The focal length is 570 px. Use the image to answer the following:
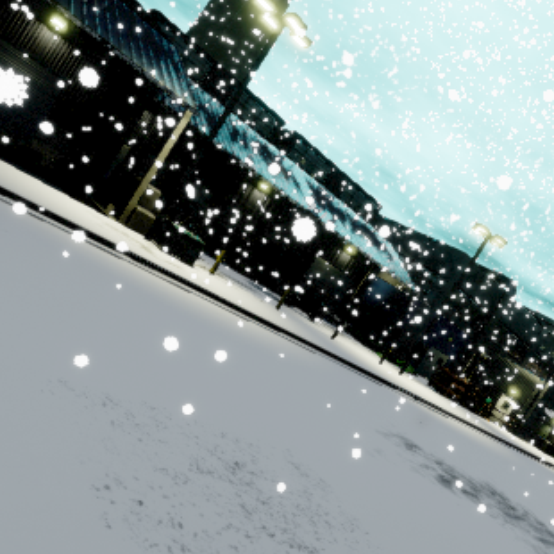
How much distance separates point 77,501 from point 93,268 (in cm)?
990

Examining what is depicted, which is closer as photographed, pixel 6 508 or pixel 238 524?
pixel 6 508

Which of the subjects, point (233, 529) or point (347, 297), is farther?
point (347, 297)

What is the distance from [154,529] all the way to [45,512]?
0.92 m

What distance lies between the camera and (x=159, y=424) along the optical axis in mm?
7570

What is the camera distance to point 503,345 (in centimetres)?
5004

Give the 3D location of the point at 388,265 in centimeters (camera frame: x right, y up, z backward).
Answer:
(870, 78, -4295)

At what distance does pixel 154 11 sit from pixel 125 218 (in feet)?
59.8

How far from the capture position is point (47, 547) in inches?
171

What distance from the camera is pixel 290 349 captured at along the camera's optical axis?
19.8 meters

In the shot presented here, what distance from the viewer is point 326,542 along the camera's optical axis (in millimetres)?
6692

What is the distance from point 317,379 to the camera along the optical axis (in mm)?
17086

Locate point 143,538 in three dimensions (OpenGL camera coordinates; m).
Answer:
(-1.08, -2.23, -4.97)

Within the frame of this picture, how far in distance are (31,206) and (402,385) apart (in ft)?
59.7

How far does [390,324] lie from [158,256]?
28647 millimetres

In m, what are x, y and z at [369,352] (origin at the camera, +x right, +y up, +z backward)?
(6.19, -5.07, -36.83)

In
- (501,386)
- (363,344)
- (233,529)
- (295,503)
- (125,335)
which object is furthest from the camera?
(501,386)

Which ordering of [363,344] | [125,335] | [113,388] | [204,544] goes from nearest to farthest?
[204,544] < [113,388] < [125,335] < [363,344]

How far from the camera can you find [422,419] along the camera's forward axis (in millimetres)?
22185

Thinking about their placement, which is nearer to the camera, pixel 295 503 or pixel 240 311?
pixel 295 503

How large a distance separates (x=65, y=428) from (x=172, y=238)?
17004mm

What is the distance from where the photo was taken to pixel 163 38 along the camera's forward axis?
3018cm

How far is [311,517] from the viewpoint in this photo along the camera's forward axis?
23.6ft
